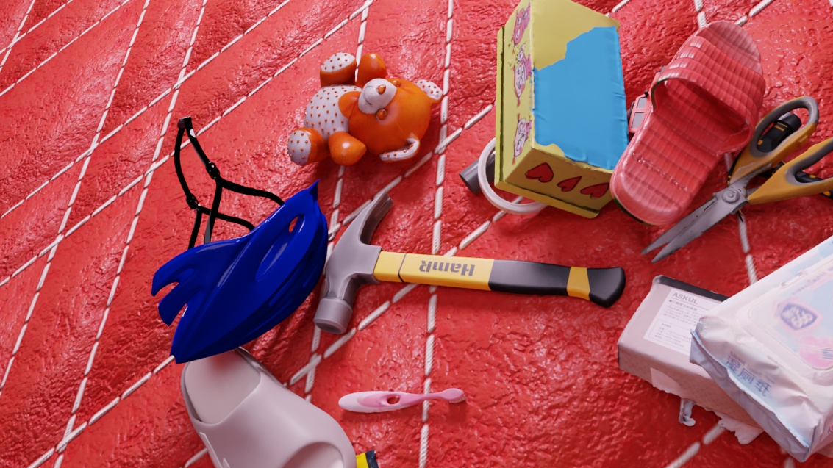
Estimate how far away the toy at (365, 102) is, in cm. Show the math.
Edges: (288, 153), (441, 90)
Real size ≈ 20.0 cm
Size in the image = √((441 - 288)² + (153 - 90)²) = 165 px
Focal length ≈ 670 px
Depth = focal length · real size / size in the image = 670 · 20.0 / 165 = 81.2 cm
